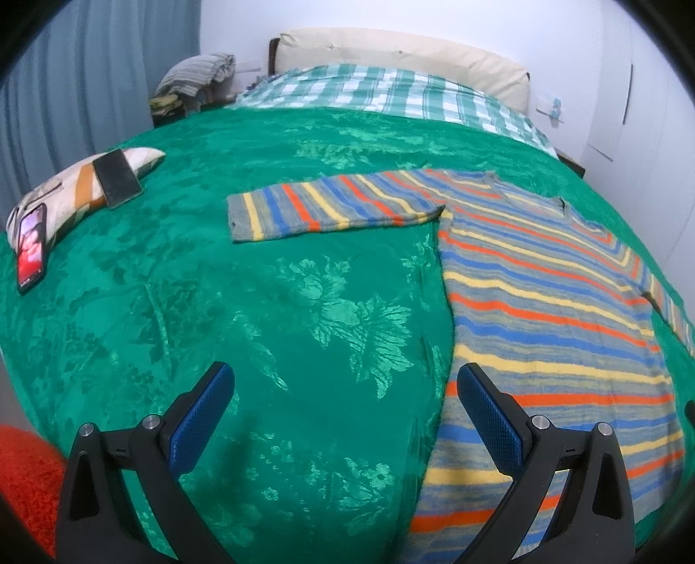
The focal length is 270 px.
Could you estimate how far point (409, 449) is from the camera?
130mm

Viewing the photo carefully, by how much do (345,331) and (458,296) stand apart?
0.099 meters

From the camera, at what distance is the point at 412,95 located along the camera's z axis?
3.427 ft

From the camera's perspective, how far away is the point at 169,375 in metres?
0.146

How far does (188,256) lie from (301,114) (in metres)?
0.736

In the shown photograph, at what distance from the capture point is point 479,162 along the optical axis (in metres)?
0.469

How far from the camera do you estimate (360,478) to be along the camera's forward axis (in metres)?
0.118

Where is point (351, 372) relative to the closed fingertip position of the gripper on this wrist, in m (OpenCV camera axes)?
(0.004, 0.019, 0.034)

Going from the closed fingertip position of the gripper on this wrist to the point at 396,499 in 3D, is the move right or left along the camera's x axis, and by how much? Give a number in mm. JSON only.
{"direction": "right", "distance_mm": 28}

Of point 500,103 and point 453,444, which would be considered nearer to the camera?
point 453,444

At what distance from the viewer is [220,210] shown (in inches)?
11.40

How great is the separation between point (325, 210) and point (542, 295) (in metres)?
0.248

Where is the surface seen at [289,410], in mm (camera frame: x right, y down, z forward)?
(-32, 73, 144)

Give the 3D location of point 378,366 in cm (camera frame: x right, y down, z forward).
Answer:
(2.2, 5.2, 16.8)

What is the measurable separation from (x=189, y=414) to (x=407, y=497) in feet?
0.390

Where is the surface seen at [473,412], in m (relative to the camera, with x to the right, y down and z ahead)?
(0.052, 0.051, 0.090)

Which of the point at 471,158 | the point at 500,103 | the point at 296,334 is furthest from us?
the point at 500,103

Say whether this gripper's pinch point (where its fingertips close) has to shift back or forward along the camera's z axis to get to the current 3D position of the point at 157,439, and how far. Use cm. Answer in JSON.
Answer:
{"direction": "back", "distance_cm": 7.6}

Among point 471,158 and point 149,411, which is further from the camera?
point 471,158

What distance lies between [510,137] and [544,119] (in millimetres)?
944

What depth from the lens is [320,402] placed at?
149 mm

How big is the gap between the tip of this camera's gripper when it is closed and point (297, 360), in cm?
5.0

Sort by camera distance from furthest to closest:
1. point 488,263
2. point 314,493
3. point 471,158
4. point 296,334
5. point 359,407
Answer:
point 471,158 > point 488,263 > point 296,334 > point 359,407 > point 314,493

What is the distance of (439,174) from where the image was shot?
39.1 cm

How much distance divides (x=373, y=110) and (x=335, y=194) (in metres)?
0.893

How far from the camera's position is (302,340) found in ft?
0.586

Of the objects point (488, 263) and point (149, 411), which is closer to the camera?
point (149, 411)
